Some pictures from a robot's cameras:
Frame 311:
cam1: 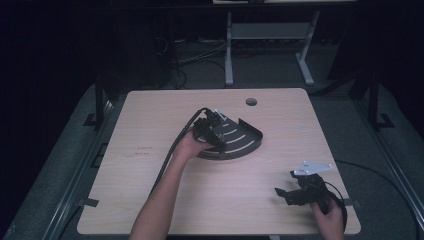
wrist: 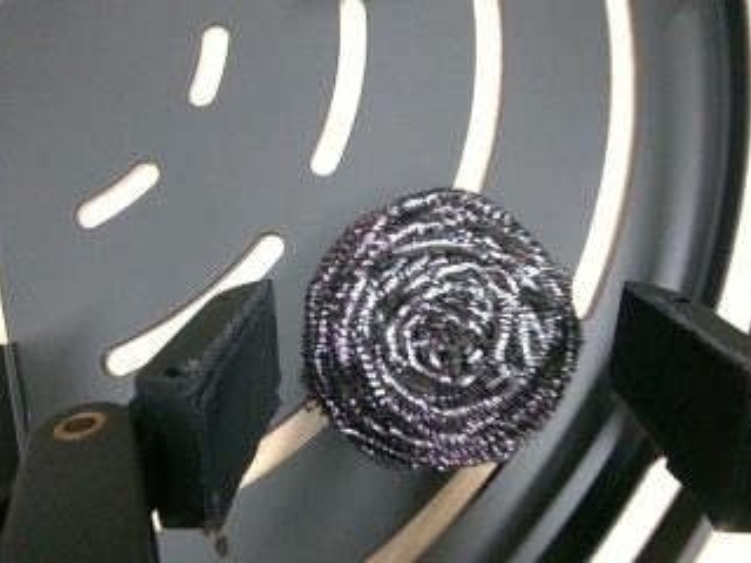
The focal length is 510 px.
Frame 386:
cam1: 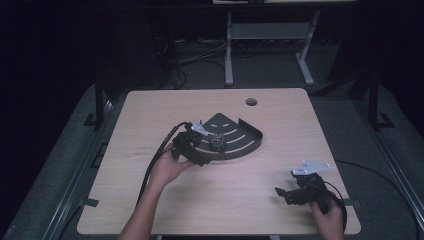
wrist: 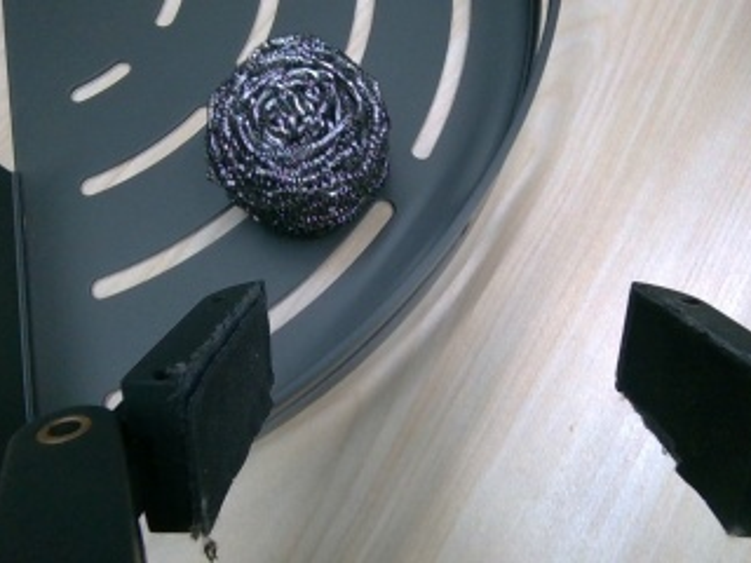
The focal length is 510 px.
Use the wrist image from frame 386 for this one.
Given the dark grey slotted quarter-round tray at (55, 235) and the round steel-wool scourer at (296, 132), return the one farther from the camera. the dark grey slotted quarter-round tray
